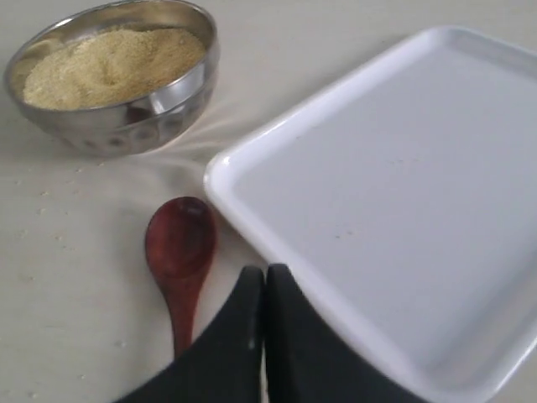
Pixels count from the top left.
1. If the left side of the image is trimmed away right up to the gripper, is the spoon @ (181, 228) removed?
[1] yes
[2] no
[1] yes
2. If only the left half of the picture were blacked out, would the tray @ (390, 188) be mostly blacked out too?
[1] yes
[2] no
[2] no
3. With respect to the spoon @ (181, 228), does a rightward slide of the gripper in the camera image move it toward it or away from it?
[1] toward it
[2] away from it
[2] away from it
